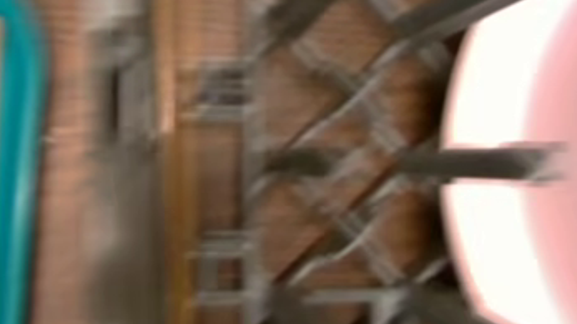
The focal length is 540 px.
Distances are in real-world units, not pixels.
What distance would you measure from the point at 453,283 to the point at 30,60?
0.19 meters

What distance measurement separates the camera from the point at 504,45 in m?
0.19

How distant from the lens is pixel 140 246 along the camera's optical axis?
0.696ft

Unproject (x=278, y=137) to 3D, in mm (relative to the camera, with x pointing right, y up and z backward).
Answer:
(-5, 10, -220)

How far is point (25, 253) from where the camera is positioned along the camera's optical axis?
19.7 centimetres

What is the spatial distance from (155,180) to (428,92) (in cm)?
11.6

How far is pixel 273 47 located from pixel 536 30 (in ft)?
0.30

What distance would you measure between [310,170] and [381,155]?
30 millimetres

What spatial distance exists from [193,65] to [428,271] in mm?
126

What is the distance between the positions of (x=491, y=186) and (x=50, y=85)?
0.17m

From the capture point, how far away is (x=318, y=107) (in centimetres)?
22.3

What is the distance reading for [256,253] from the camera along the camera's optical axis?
0.22 meters

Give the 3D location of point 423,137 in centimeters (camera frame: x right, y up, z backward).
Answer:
(5.3, 1.0, -22.7)

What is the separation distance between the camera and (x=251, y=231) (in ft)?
0.71

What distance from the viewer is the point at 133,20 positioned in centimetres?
20.9

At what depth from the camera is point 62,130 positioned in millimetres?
208

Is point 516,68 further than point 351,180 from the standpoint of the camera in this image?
No

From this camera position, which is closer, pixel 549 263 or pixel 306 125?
pixel 549 263

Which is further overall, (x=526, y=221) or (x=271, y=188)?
(x=271, y=188)

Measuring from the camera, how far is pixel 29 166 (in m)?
0.20

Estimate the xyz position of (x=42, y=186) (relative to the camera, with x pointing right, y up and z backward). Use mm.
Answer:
(-99, -10, -206)
